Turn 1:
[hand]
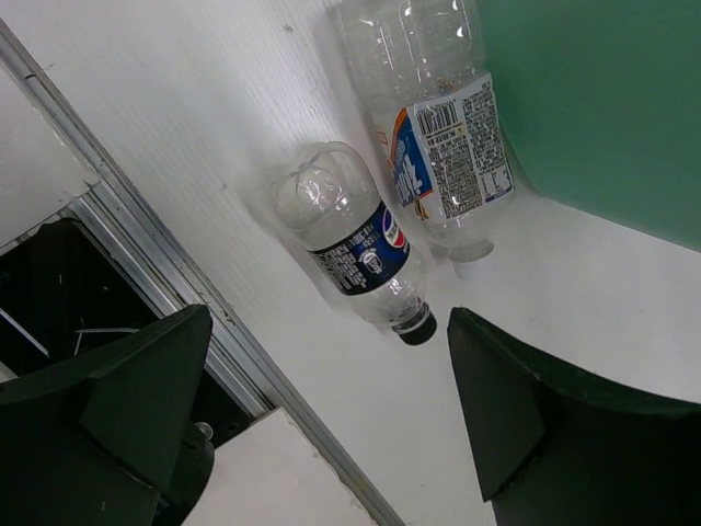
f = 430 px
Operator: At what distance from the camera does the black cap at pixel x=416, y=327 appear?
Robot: approximately 30.7 centimetres
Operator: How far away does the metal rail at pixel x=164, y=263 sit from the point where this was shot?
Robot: approximately 28.7 centimetres
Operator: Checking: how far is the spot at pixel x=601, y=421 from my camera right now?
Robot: approximately 6.1 centimetres
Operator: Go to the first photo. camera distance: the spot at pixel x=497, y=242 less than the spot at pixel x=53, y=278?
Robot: no
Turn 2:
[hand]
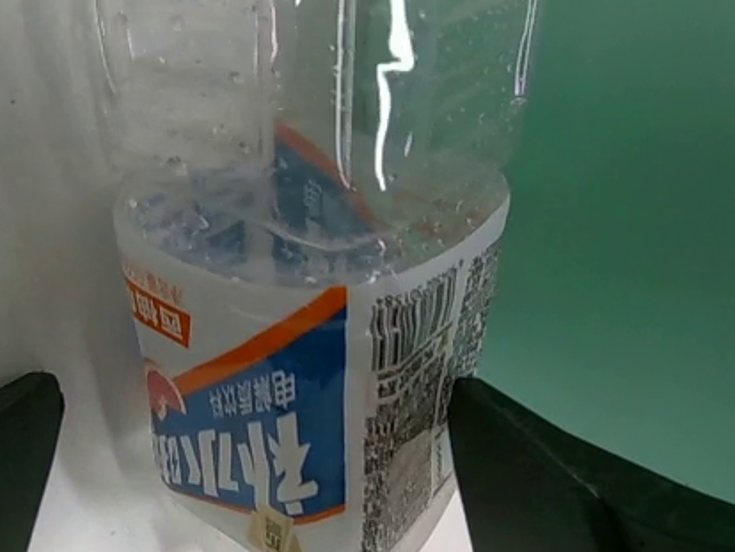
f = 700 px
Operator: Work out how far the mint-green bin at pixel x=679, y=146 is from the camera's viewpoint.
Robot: approximately 13.1 centimetres
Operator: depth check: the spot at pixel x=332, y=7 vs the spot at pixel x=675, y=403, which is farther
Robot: the spot at pixel x=675, y=403
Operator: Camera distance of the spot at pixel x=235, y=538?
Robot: approximately 13.8 centimetres
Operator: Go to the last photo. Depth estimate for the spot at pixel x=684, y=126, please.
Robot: approximately 12.9 centimetres
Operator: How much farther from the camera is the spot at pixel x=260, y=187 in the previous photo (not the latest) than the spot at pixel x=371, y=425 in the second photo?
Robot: 16.2 centimetres
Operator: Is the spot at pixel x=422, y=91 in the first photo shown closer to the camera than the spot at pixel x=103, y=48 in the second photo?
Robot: no
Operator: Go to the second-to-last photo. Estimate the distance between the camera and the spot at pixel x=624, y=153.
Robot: approximately 20.6 centimetres
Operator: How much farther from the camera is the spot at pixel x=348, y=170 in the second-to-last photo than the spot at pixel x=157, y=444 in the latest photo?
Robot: 10.8 centimetres
